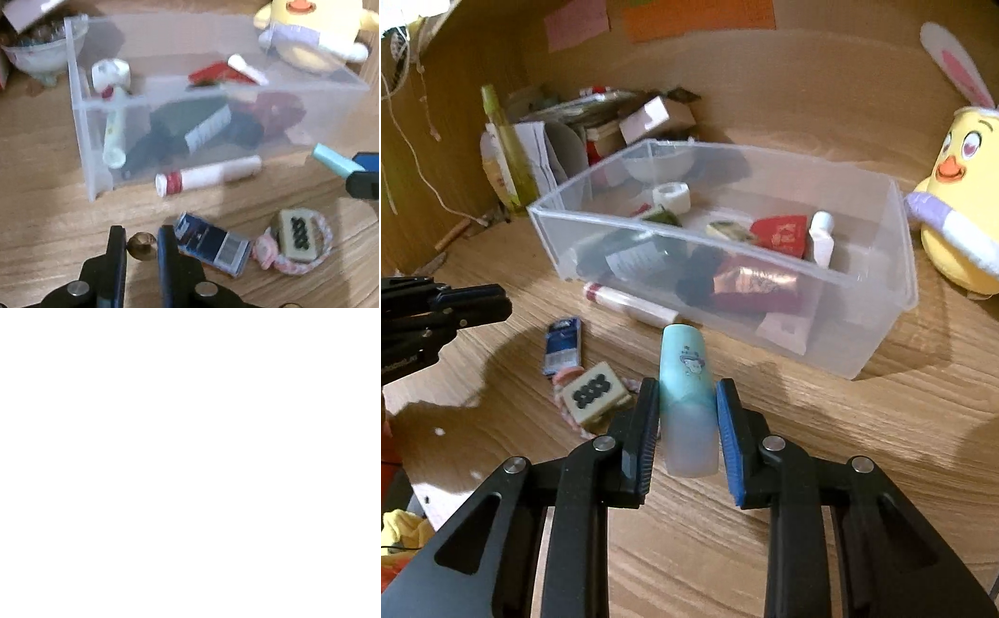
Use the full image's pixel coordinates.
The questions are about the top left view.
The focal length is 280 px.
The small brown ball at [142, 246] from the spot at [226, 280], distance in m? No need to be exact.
approx 0.06m
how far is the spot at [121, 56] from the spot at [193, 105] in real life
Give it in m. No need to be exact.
~0.16m
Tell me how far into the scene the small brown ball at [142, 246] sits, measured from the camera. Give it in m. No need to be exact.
About 0.12m from the camera.
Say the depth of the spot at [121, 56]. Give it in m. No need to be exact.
The depth is 0.28m.
